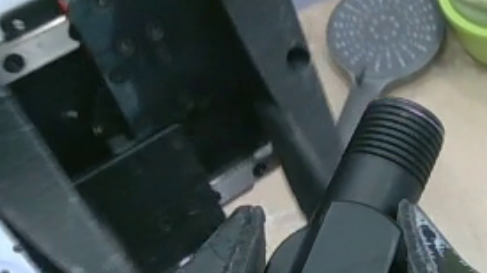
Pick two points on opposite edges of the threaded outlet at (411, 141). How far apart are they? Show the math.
Physical span ≈ 1.9 cm
Edge pixels: (362, 121), (438, 153)
Span in pixels = √((438 - 362)² + (153 - 121)²) = 82 px
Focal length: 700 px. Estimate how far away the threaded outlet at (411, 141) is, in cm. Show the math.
Depth = focal length · physical span / span in pixels = 700 · 1.9 / 82 = 16.2 cm
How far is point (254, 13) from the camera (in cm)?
20.2
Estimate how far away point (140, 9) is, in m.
0.197
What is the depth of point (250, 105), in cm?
22.5
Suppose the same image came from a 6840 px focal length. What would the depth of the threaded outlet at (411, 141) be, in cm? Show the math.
Depth = focal length · physical span / span in pixels = 6840 · 1.9 / 82 = 158.5 cm
